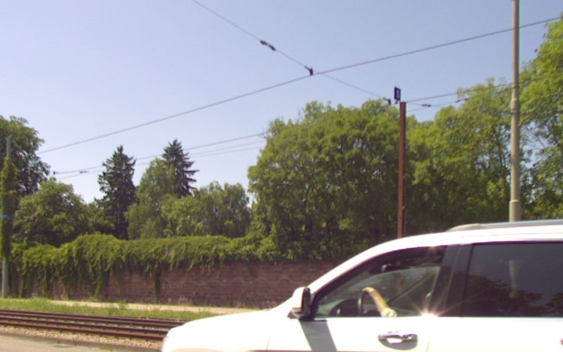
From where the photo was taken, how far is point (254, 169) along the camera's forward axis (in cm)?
2994

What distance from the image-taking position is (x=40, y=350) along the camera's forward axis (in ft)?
49.2

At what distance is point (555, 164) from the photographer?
73.9 feet

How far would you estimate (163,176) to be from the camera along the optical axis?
229ft

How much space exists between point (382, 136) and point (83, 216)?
2963 centimetres

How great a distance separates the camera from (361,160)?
80.6ft

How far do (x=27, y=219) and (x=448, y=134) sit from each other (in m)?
31.9

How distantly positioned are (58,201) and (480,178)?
32614 mm

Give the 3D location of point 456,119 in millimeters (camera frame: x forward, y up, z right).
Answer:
(24541, 1888, 6131)

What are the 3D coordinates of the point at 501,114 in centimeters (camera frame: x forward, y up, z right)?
(2314, 189, 720)

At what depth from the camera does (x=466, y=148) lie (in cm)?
2389

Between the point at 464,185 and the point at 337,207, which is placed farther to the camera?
the point at 337,207

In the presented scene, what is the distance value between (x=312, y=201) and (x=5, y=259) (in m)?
24.3

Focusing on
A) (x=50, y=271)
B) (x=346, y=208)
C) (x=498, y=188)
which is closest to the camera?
(x=498, y=188)

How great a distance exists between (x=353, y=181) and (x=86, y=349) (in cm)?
1262

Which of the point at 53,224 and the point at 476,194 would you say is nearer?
the point at 476,194

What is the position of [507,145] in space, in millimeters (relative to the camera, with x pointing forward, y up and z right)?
(23378, 930, 7544)

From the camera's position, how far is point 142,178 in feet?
224

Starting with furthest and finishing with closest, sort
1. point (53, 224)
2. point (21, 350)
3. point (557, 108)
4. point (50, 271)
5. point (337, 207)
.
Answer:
point (53, 224) → point (50, 271) → point (337, 207) → point (557, 108) → point (21, 350)

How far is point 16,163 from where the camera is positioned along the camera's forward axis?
171ft

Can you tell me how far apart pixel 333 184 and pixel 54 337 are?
11857mm

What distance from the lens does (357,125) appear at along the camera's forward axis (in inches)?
1003

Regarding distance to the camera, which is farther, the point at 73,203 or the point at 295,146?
the point at 73,203
